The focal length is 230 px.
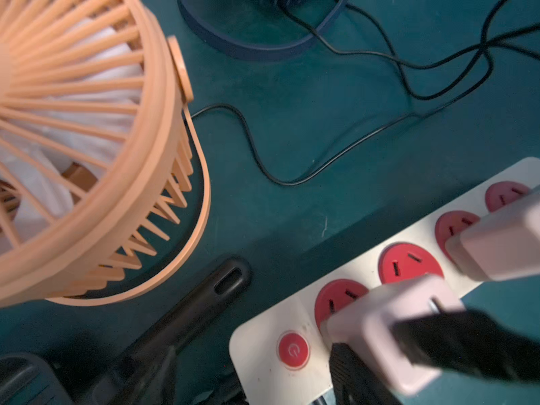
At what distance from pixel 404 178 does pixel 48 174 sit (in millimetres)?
216

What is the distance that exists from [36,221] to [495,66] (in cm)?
35.1

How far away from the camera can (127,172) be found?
72 mm

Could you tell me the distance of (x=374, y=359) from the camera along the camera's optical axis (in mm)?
82

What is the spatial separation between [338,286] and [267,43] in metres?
0.193

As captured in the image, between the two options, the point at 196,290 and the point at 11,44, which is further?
the point at 196,290

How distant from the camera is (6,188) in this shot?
0.238ft

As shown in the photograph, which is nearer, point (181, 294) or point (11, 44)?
point (11, 44)

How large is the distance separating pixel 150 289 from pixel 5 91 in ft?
0.357

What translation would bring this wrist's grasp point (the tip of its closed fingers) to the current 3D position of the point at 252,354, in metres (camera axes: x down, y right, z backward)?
(0.028, -0.004, -0.036)

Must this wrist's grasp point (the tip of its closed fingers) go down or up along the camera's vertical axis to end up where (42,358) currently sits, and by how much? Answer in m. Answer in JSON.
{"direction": "down", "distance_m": 0.025}

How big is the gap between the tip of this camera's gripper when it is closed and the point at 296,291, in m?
0.067

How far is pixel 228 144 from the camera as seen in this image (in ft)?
0.579

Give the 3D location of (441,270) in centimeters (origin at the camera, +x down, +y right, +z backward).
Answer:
(4.1, 10.8, -14.9)

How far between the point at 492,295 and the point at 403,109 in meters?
0.149

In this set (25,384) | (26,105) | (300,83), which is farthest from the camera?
(300,83)

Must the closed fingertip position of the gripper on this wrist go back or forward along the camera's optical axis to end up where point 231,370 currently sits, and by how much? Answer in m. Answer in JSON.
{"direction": "forward", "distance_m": 0.042}

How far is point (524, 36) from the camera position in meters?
0.248

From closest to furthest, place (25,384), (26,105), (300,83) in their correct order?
(26,105)
(25,384)
(300,83)

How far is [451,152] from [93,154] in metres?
0.248

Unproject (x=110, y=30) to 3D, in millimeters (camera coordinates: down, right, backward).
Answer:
(-60, -60, -84)

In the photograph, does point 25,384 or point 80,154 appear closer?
point 80,154

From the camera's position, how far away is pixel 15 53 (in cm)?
7.7

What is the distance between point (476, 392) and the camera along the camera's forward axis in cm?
15.5

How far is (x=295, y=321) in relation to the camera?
0.136m

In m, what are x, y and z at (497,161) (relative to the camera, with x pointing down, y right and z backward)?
(-0.032, 0.190, -0.207)

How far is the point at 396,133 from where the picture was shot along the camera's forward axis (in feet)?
0.655
